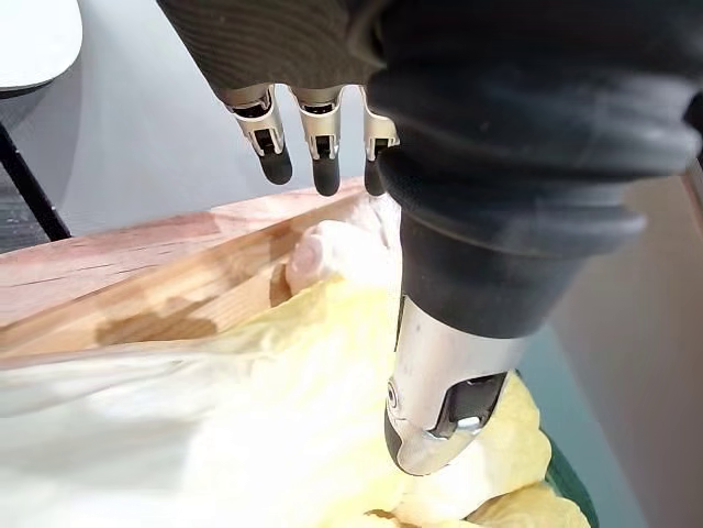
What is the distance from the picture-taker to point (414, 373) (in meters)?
0.089

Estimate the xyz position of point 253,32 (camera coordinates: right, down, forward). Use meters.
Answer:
(-0.025, -0.056, 0.077)

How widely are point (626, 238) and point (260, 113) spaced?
13.2 cm

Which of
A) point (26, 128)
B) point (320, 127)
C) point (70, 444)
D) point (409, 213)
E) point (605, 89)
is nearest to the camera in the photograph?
point (605, 89)

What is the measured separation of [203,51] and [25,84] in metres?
0.647

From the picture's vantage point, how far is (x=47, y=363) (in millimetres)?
120

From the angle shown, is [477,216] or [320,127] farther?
[320,127]

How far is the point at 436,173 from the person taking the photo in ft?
0.201

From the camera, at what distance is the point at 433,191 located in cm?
6.1

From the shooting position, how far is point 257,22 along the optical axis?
0.241 ft

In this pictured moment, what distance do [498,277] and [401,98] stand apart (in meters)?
0.039

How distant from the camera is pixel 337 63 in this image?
0.082 metres

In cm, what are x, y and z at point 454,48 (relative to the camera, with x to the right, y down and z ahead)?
(1.5, -3.6, 5.3)

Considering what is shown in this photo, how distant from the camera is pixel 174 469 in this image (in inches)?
4.67

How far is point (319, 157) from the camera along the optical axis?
0.179 metres

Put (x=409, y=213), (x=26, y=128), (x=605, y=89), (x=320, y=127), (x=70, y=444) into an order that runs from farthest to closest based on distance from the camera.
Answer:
(x=26, y=128), (x=320, y=127), (x=70, y=444), (x=409, y=213), (x=605, y=89)

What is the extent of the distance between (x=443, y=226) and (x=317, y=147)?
130 mm

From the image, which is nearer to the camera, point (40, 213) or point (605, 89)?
point (605, 89)

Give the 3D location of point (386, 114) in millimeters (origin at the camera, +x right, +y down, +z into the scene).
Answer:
(5, -31, 66)

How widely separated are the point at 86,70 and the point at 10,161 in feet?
0.815

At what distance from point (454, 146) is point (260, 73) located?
0.067m

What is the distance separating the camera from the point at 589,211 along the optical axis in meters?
0.057
